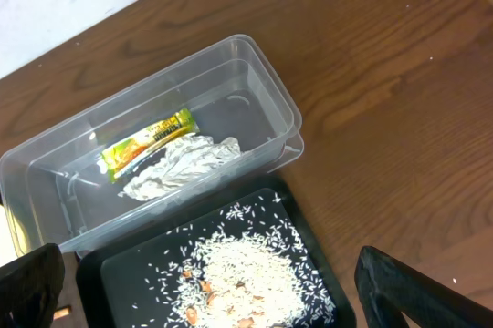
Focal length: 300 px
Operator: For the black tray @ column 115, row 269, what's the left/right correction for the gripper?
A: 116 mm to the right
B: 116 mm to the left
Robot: B
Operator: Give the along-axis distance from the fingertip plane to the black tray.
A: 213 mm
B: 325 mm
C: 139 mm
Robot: A
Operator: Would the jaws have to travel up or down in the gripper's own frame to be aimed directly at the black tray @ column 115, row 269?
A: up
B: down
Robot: B
